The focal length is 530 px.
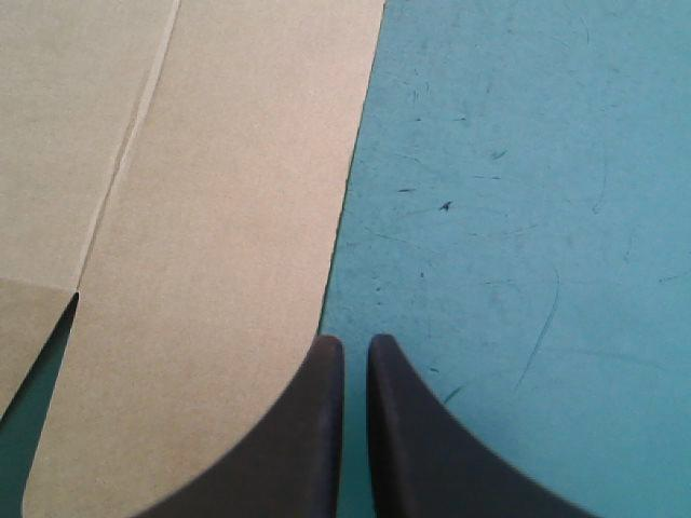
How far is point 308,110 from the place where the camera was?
244 millimetres

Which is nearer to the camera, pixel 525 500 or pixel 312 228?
pixel 525 500

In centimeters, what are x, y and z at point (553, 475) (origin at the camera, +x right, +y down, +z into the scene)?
(7.9, 9.1, 20.3)

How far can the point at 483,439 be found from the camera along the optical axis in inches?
8.16

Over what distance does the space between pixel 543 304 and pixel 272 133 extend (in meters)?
0.138

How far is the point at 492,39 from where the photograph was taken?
251 mm

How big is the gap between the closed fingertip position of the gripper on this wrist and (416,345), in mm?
100

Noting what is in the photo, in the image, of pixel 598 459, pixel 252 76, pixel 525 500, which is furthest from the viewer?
pixel 252 76

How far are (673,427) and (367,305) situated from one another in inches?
4.94

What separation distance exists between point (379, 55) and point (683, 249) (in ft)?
0.512

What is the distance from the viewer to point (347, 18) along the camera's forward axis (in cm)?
25.5

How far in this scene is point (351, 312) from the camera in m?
0.221

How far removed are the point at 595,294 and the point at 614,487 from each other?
0.073 metres

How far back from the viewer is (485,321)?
21.9 centimetres

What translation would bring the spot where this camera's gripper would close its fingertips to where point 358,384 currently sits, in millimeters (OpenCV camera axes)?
(4, 28, 91)

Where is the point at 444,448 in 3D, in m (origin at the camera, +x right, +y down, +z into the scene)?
(0.014, 0.030, 0.075)

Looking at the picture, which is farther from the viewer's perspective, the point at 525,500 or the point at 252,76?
the point at 252,76

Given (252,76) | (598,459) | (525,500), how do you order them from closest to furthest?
(525,500) < (598,459) < (252,76)

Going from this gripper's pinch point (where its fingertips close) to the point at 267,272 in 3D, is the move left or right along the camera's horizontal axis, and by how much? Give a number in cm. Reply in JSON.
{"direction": "left", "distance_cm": 3.4}

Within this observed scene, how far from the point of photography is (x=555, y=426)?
20.8 centimetres

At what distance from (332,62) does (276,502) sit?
0.218 meters

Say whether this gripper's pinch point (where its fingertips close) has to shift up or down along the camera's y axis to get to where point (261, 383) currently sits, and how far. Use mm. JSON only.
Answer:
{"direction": "down", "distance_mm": 28}

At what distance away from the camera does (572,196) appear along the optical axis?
231mm

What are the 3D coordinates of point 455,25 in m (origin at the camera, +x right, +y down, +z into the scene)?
(0.052, -0.099, 0.254)

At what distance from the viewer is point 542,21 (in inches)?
9.93

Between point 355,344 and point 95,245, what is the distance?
11.8cm
